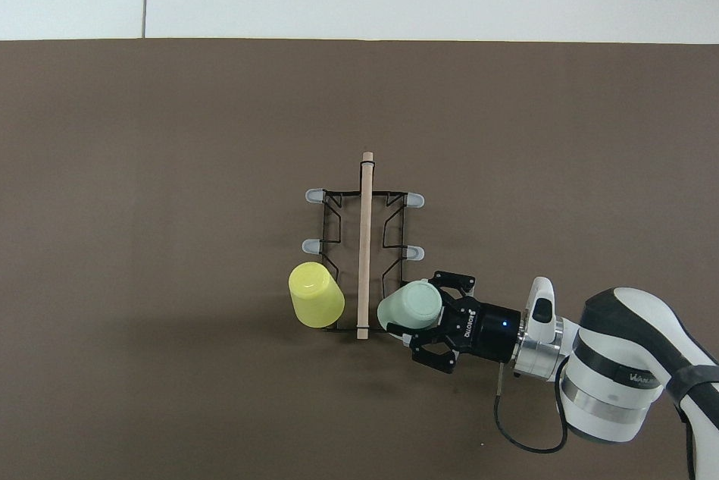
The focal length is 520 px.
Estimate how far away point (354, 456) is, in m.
0.82
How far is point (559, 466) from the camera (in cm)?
81.9
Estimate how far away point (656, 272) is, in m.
0.85
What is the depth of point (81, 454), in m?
0.81
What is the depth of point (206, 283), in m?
0.85
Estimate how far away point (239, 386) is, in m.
0.84
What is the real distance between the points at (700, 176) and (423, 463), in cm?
66.5
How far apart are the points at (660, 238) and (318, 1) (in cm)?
71.0
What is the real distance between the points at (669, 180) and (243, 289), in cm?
73.8
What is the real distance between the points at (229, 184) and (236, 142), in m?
0.07
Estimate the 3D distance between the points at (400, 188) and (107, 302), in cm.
51.5
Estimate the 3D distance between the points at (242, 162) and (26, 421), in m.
0.54
